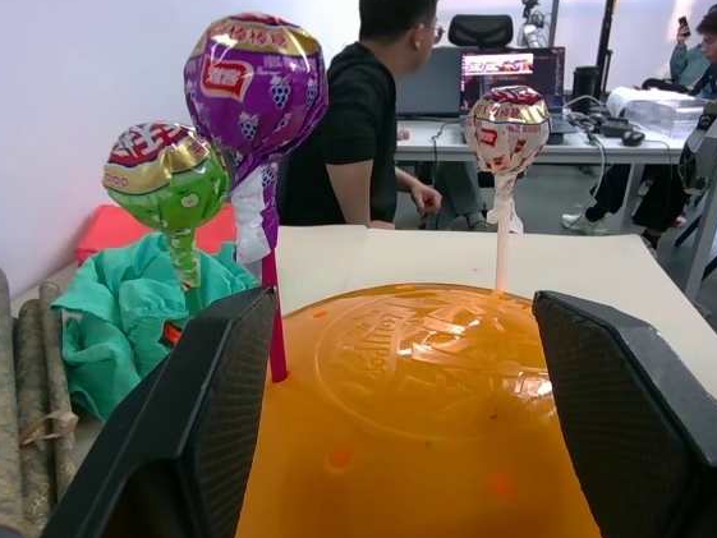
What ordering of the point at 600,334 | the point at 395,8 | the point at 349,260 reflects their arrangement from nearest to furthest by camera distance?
1. the point at 600,334
2. the point at 349,260
3. the point at 395,8

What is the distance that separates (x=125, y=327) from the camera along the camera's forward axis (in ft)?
1.403

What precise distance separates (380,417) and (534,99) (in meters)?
0.118

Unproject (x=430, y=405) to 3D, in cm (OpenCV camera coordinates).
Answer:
(1.7, 3.2, 11.9)

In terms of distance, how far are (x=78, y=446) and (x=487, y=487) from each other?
14.62 inches

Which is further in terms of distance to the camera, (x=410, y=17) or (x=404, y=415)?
(x=410, y=17)

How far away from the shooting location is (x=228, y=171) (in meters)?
0.117

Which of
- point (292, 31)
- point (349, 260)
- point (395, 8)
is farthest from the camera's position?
point (395, 8)

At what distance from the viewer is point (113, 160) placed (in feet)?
0.407

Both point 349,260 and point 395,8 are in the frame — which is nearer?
point 349,260

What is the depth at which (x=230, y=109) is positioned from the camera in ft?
0.349

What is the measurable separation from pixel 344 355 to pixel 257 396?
5.5 centimetres

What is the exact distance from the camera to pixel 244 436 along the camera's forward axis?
7.7 centimetres

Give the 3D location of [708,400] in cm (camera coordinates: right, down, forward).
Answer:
(4.5, 1.7, 6.3)

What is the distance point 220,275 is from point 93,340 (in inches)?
4.55

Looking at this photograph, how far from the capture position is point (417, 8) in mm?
1003

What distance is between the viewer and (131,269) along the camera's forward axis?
1.683 feet

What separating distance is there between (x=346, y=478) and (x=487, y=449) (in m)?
0.032

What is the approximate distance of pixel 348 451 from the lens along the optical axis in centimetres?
11.4

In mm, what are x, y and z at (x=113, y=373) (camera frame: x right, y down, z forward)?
(-193, 83, 400)

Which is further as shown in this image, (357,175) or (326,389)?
(357,175)

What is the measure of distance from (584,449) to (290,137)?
8.6 centimetres

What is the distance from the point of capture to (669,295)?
57.8 cm
